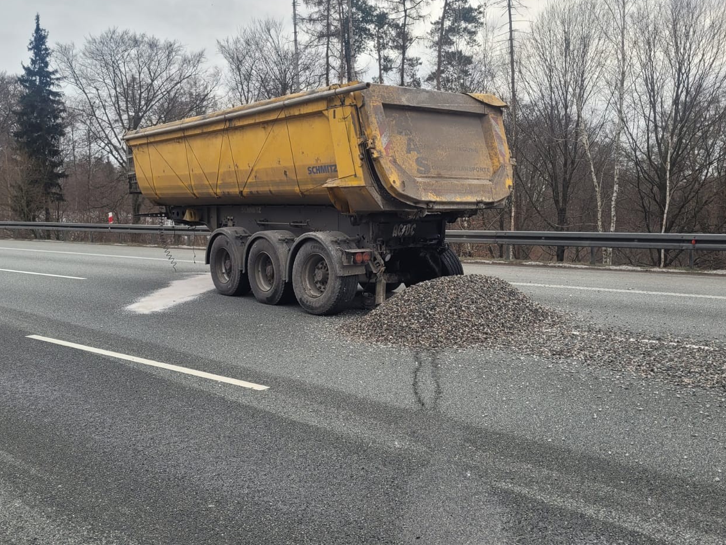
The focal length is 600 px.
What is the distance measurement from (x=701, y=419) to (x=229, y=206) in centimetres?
817

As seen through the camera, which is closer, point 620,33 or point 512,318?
point 512,318

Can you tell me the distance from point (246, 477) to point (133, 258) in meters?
13.4

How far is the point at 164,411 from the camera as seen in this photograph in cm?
453

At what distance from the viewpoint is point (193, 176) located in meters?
10.2

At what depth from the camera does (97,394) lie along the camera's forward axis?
4936 mm

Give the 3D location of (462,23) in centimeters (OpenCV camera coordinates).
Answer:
(435, -1092, 2722)

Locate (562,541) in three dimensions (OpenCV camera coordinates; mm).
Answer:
(933, 1257, 2817)

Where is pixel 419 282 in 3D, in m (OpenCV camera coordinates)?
(0.84, 0.15, 9.01)

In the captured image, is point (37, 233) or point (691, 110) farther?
point (37, 233)

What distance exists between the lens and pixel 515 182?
1044 inches

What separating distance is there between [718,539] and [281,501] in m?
2.12

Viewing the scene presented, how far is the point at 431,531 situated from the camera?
9.52ft

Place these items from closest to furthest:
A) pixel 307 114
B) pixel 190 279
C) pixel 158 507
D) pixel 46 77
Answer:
pixel 158 507, pixel 307 114, pixel 190 279, pixel 46 77

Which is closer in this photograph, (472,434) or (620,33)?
(472,434)

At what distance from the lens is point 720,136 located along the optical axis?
20.9m

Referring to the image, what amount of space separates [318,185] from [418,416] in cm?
430

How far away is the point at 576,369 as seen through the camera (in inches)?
218

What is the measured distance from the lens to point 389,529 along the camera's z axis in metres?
2.93

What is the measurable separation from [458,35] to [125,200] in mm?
22391

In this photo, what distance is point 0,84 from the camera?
41.3 m

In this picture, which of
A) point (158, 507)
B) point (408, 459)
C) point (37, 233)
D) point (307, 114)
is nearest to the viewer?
point (158, 507)

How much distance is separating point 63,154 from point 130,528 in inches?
1602
